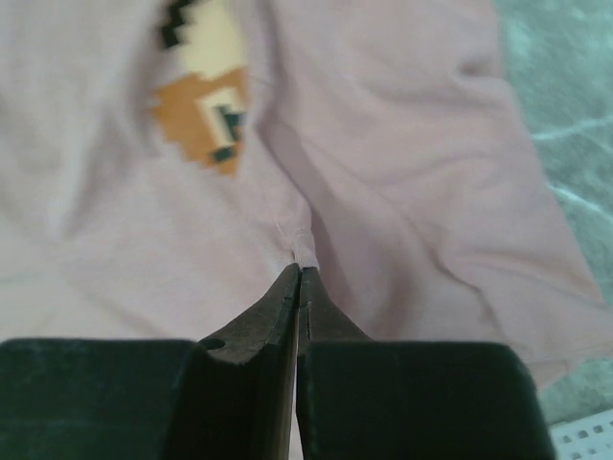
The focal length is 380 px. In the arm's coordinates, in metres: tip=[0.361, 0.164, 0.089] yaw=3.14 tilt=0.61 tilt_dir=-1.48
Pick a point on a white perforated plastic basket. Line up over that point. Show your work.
White perforated plastic basket: pixel (586, 438)
Going straight down, the gripper lands at: (314, 224)
Gap right in the image: about 0.184 m
Gap up in the image: about -0.149 m
Image right, in the arm's axes = (cos(yaw), sin(yaw)) = (cos(3.14), sin(3.14)) = (-1.000, 0.002)
Image up, in the arm's axes = (-sin(yaw), cos(yaw)) = (-0.002, -1.000)
Move = gap right * image right + gap up * image up = 0.184 * (-1.000, 0.002) + (-0.149) * (-0.002, -1.000) = (-0.184, 0.149) m
New position = tip + move = (0.361, 0.164) + (-0.184, 0.149) = (0.177, 0.313) m
Length of the move = sqrt((-0.184)^2 + 0.149^2) = 0.237 m
Lined up before the move (within 0.02 m)? 0.237 >= 0.02, so no
